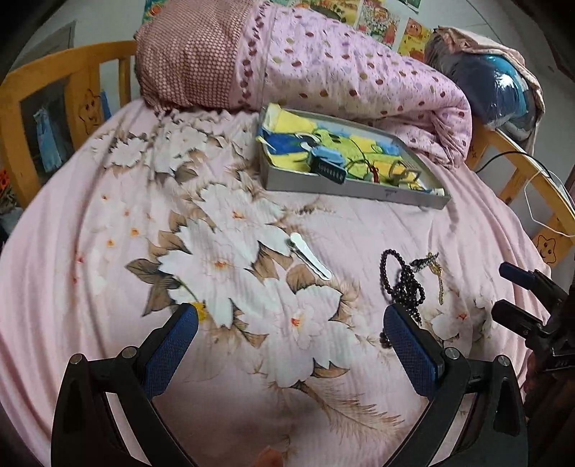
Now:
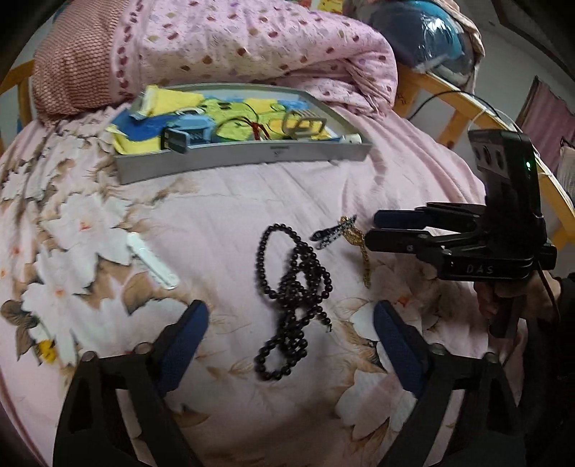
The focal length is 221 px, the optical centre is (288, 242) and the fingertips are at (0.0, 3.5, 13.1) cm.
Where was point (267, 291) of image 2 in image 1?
[389, 293]
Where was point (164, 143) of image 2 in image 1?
[312, 168]
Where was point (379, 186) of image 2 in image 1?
[452, 232]
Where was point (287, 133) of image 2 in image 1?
[391, 177]
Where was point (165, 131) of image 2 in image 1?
[318, 160]
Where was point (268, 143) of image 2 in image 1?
[385, 187]
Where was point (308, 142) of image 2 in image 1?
[410, 190]
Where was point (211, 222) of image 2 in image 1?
[352, 239]
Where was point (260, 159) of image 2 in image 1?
[374, 196]
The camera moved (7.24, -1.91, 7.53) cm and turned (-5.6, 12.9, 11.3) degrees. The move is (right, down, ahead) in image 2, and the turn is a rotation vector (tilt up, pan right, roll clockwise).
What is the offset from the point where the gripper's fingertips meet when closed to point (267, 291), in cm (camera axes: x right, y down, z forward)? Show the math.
In image 1: (389, 293)
Lens distortion: too large to triangulate
Depth by eye ~ 14.2 cm
Right of the camera ~ -1.4 cm
Down from the camera ~ 3.3 cm
Offset = (right, down, depth) - fingertips = (-1.4, 3.3, 14.2) - (0.0, 3.5, 13.1) = (-1.4, -0.2, 1.1) cm
Would the fingertips close on that exact spot? maybe
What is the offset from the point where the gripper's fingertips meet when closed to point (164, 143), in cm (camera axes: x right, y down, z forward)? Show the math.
In image 1: (312, 168)
Lens distortion: too large to triangulate
Depth by eye ~ 17.1 cm
Right of the camera ~ -11.9 cm
Down from the camera ~ -9.4 cm
Offset = (right, down, depth) - fingertips = (-11.9, -9.4, 17.1) - (0.0, 3.5, 13.1) = (-11.9, -12.9, 4.0) cm
Would the fingertips close on that exact spot? no
